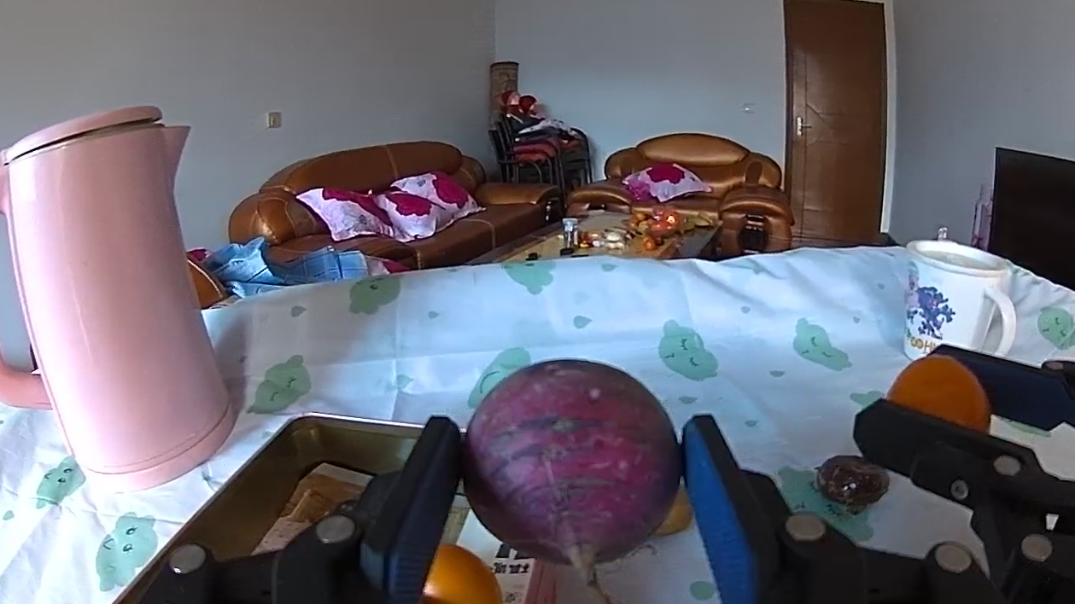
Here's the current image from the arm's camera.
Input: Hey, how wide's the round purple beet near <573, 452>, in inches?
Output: 1.9in
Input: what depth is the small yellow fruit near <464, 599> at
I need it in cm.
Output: 16.6cm
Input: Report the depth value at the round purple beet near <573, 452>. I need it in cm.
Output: 10.1cm
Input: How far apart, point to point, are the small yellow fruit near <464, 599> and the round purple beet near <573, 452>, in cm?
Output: 11.1cm
